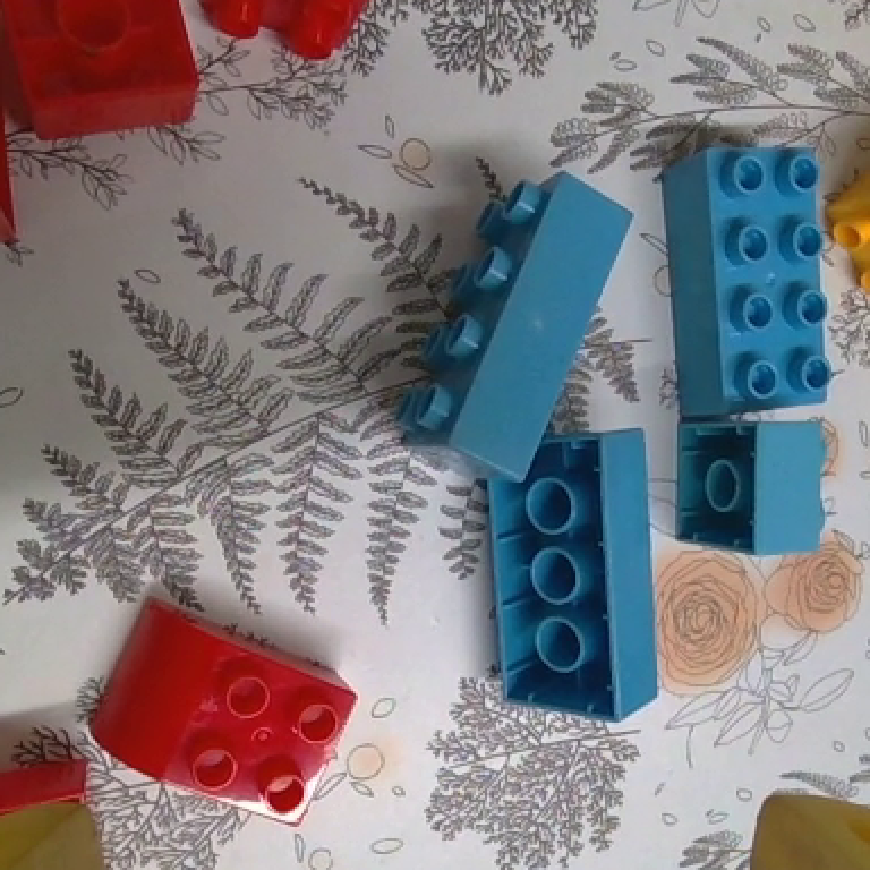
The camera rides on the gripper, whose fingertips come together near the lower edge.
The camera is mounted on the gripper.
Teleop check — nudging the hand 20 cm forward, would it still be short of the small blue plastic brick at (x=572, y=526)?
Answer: nope
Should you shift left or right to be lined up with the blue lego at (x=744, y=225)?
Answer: My answer: right.
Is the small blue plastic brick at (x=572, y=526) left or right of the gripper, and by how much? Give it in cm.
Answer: 3.4 cm right or so.
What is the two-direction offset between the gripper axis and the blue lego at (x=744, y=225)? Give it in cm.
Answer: Move 7.7 cm right and 4.3 cm up.
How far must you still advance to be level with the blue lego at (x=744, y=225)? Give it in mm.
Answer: Roughly 150 mm.
